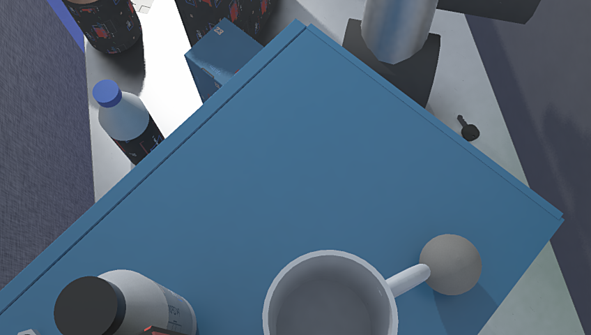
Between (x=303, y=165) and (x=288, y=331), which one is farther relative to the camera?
(x=303, y=165)

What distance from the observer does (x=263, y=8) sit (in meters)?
0.818

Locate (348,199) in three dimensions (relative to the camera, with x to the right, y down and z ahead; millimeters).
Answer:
(42, 25, 413)

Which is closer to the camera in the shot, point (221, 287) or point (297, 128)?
point (221, 287)

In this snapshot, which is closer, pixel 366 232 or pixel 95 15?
pixel 366 232

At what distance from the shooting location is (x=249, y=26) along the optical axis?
0.788m

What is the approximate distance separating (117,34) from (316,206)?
53.2 cm

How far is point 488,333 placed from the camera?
680 millimetres

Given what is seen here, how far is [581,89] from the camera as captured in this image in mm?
978

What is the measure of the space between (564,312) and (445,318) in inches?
15.82

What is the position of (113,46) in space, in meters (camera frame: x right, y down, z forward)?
(-0.284, -0.188, 0.813)

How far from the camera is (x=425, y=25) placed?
607mm

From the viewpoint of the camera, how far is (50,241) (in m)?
0.958

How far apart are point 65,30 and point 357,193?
1.104 metres

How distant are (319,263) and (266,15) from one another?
0.607 metres

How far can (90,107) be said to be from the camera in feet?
2.635

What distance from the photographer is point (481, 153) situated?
1.392 feet

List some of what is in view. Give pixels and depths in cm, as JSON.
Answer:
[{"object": "ball", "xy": [451, 264], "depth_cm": 35.2}, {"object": "key", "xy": [468, 130], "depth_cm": 77.8}, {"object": "bottle", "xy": [126, 121], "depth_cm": 63.1}, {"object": "mug", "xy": [336, 296], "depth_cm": 38.2}]
